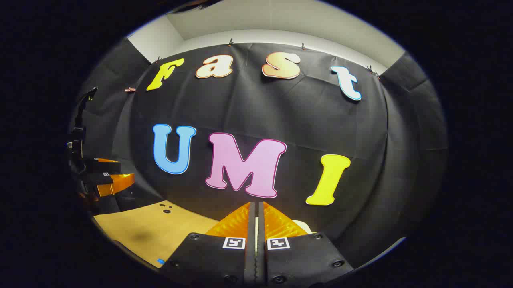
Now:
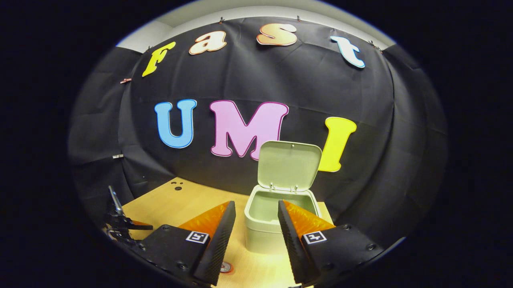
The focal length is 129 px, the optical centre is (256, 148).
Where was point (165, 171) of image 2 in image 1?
[155, 193]
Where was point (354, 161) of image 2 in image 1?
[347, 192]
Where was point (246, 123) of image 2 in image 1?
[243, 159]
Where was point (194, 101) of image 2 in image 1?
[194, 130]
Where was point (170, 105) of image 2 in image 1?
[169, 128]
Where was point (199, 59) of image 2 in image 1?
[205, 83]
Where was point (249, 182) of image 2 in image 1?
hidden
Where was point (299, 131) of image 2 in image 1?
[295, 167]
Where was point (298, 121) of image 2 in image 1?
[295, 158]
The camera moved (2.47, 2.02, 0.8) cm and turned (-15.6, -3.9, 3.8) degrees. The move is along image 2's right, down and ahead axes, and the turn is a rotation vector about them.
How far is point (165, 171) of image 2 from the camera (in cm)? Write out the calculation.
Same point in image 1: (155, 193)
Lens distortion: too large to triangulate
Depth: about 80.5 cm
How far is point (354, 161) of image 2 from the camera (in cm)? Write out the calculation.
Same point in image 1: (347, 192)
Lens distortion: too large to triangulate
Depth: about 49.6 cm
